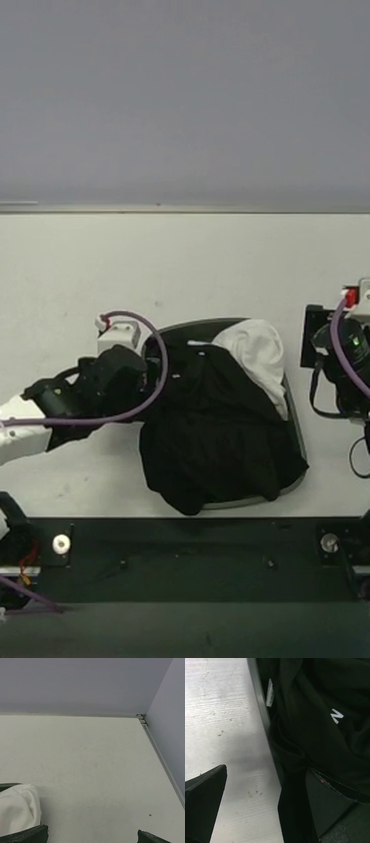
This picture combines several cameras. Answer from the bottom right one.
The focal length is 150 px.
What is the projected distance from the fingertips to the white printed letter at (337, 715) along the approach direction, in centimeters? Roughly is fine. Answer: 3 cm
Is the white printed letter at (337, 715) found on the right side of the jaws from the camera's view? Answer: yep
